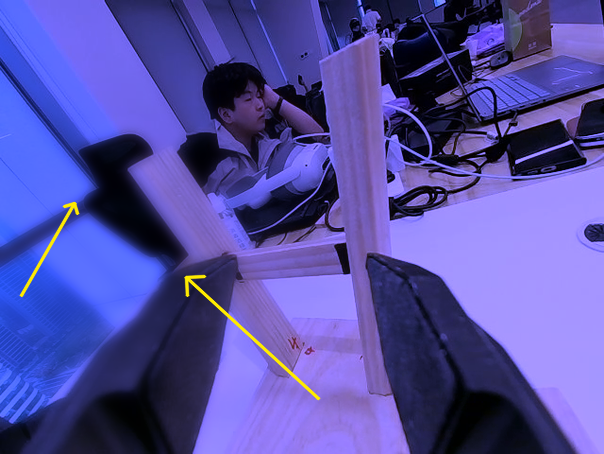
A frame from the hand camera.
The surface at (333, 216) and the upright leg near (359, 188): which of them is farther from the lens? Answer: the surface at (333, 216)
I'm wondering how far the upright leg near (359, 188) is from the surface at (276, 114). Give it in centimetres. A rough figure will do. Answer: 117 cm
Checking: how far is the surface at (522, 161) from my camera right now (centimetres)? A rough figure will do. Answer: 42 cm
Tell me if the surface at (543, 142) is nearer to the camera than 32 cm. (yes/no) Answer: no
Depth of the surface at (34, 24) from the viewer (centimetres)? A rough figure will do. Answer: 116 cm
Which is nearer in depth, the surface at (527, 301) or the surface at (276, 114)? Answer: the surface at (527, 301)
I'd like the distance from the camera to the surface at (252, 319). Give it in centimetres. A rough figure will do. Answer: 25 cm
